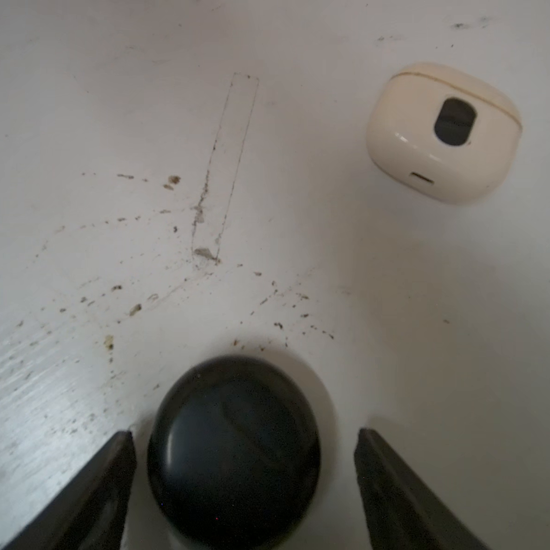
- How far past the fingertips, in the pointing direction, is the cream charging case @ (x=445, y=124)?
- Approximately 2.4 in.
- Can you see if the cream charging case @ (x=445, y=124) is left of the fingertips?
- No.
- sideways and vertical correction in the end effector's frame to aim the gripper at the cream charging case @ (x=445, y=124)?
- Right by 2.9 in, then up by 3.2 in.
